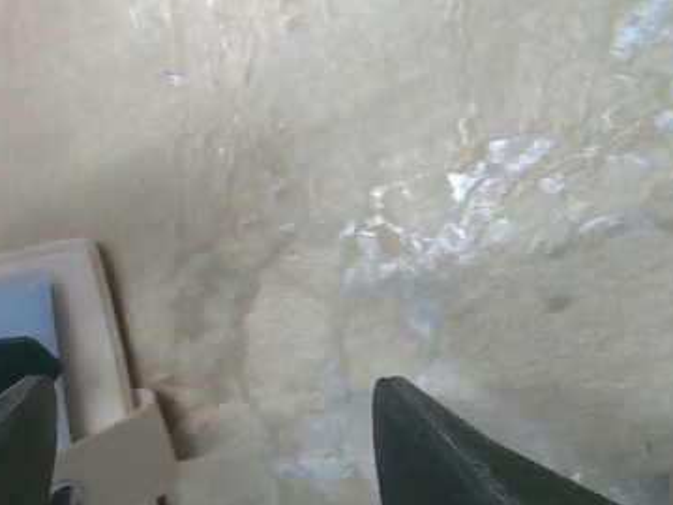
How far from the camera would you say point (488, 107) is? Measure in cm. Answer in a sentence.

Measured from the camera, point (488, 107) is 15.0 centimeters away.

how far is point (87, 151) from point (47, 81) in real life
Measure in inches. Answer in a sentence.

Measured in 3D, the distance from point (47, 81) to point (87, 151) is 0.8 inches.

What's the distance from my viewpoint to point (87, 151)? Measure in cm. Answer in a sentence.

The range from the camera to point (87, 151) is 19.9 centimeters.

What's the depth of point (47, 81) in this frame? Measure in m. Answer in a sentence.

Looking through the camera, point (47, 81) is about 0.202 meters away.

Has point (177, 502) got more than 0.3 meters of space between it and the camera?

no

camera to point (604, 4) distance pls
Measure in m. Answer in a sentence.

From the lens, point (604, 4) is about 0.138 meters away.

